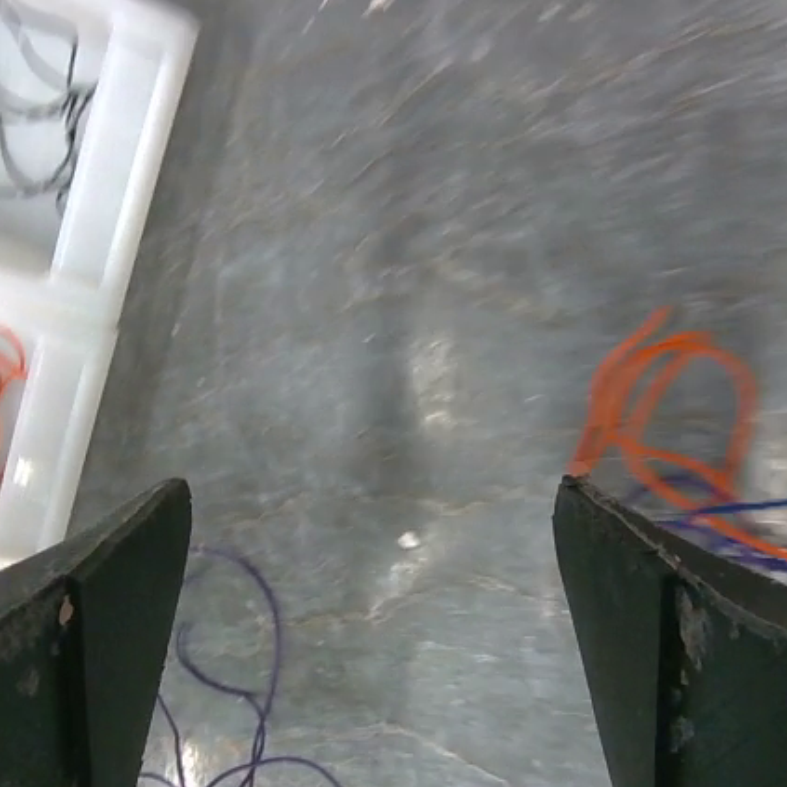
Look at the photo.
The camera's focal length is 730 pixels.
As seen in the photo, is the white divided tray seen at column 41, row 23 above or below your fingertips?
The white divided tray seen at column 41, row 23 appears above the fingertips in the photo.
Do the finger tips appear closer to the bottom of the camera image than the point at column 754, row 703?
No.
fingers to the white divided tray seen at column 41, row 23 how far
Looks like 0.242 metres.
